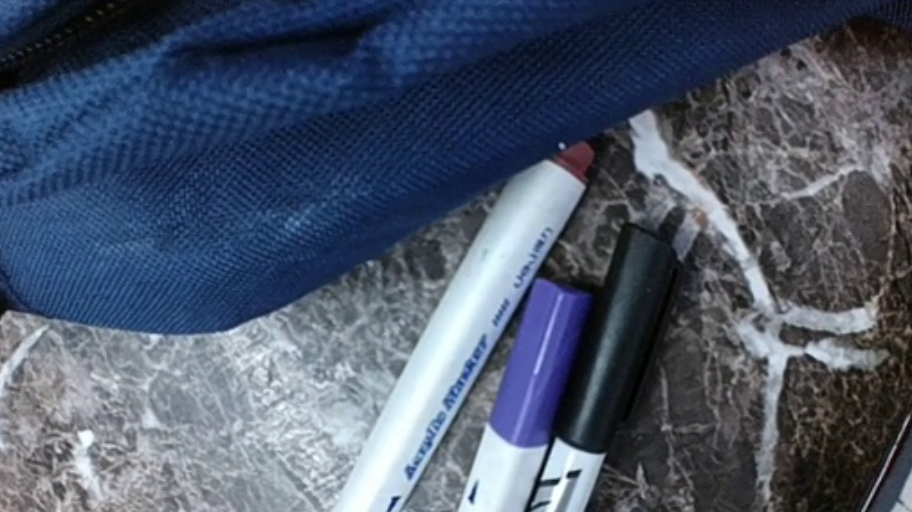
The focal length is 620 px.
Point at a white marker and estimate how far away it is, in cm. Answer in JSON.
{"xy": [532, 210], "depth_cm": 10.7}
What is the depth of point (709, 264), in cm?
11.6
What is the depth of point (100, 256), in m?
0.081
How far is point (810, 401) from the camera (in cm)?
11.8
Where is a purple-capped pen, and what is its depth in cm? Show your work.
Position in the image: (518, 435)
Edge pixels: (467, 487), (525, 506)
Size in the image = √((525 − 467)² + (506 − 487)²) = 61 px
Real size ≈ 1.2 cm
Depth = focal length × real size / size in the image = 620 × 1.2 / 61 = 12.2 cm
